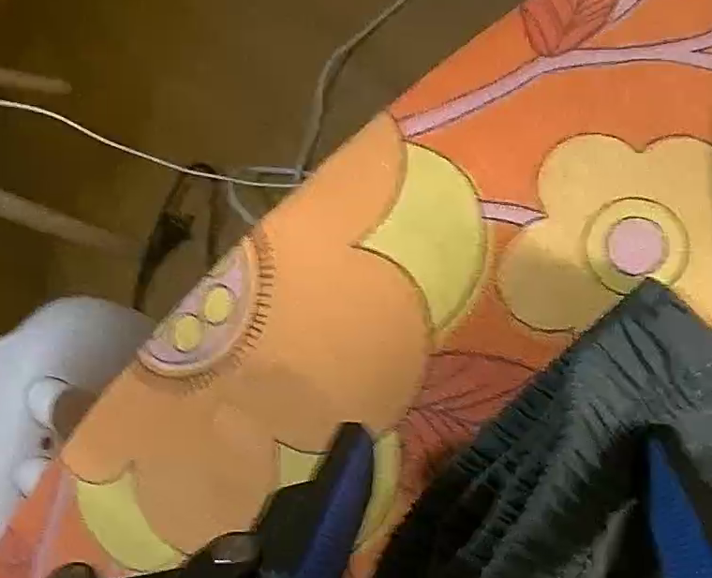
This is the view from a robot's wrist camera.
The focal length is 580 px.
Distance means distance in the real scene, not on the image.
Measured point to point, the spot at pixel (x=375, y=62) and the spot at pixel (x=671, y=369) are 0.587 m apart.
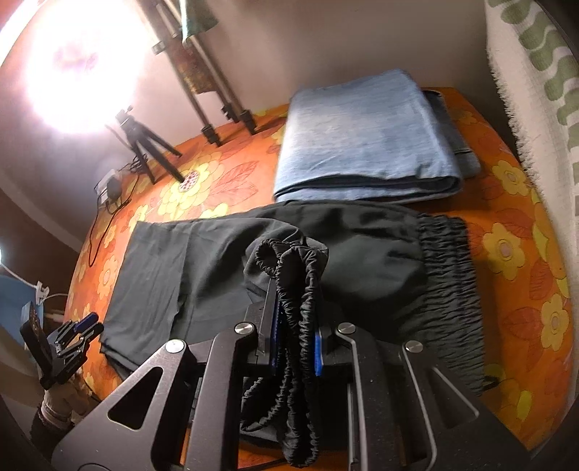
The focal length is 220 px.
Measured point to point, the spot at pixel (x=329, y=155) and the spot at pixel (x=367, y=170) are 0.059 m apart.
